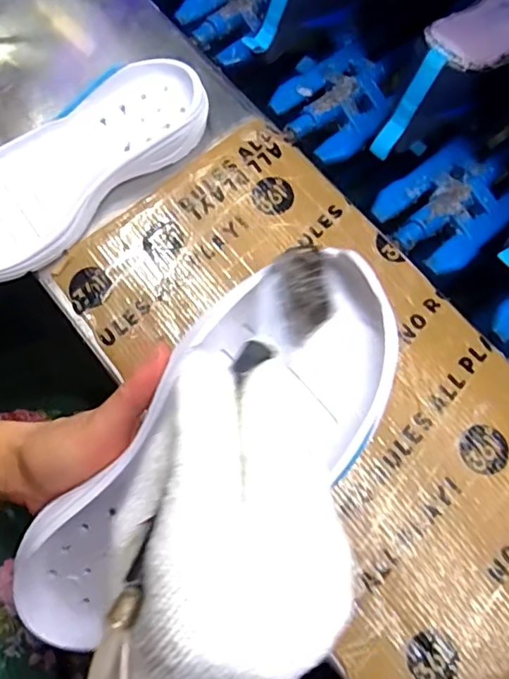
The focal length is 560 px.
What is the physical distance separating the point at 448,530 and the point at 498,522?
0.035 metres

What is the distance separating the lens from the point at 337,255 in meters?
0.244

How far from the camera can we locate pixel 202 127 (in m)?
0.443

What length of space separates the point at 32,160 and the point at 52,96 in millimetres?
90

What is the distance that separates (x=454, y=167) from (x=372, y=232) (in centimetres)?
13.2

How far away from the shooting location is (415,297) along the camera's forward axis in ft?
1.444

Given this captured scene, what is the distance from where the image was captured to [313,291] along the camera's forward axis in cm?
24.7

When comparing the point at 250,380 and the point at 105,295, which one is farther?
the point at 105,295

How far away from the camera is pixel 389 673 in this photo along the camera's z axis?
0.377 m

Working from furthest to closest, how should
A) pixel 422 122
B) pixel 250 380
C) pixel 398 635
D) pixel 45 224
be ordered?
pixel 422 122
pixel 45 224
pixel 398 635
pixel 250 380

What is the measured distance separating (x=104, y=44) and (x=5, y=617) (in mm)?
475

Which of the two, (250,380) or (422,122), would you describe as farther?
(422,122)

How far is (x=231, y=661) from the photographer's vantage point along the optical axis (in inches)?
6.21

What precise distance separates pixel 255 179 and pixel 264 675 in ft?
1.218

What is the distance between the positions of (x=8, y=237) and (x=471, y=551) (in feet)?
1.308

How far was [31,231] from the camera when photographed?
410mm

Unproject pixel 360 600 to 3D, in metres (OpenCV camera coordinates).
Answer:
(0.068, 0.170, 0.382)

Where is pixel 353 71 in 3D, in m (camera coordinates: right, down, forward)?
(0.094, -0.262, 0.538)

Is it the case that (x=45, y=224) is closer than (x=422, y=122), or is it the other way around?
(x=45, y=224)

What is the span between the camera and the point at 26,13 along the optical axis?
1.613ft

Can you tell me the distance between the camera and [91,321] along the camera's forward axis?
0.416 meters

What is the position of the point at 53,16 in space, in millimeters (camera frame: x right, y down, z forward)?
(-191, -307, 496)

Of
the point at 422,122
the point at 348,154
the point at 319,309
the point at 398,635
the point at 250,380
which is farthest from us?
the point at 348,154
